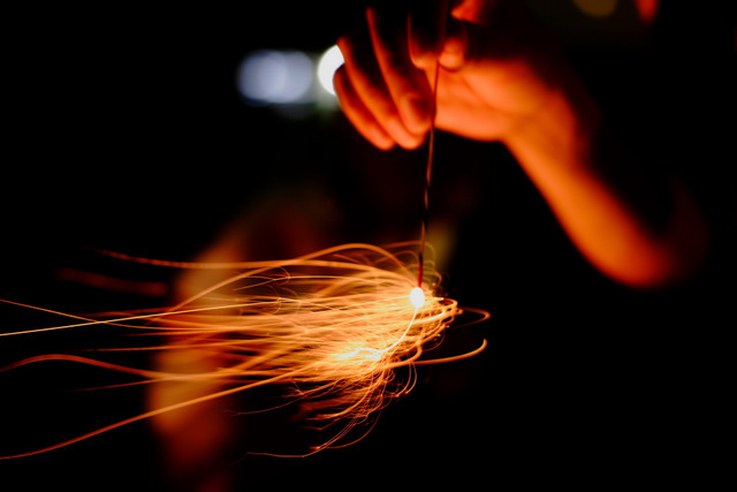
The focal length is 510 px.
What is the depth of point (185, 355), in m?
0.332
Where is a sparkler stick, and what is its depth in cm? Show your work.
Pixel: (428, 181)
Edge pixels: (419, 285), (438, 63)
Span in the image = √((438 − 419)² + (285 − 63)²) = 223 px
Actual span ≈ 11.5 cm
Distance = focal length × actual span / span in the image = 510 × 11.5 / 223 = 26.3 cm
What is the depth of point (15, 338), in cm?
32.6
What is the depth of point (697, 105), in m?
0.376
